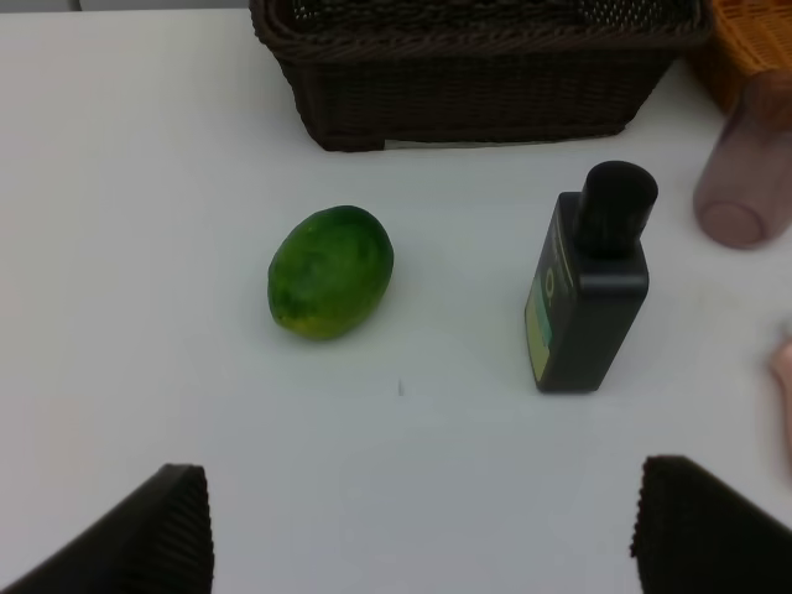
> Give me the direct distance from the green fruit located at [329, 271] to the cup located at [743, 173]. Use cm. No need to be exact.
About 26 centimetres.
> Let's figure out how wide the green fruit is. Use cm. No need to be exact.
6 centimetres or so.
> Could you estimate how far the cup is from the camera? Use cm. No need to be exact.
The camera is 46 centimetres from the cup.
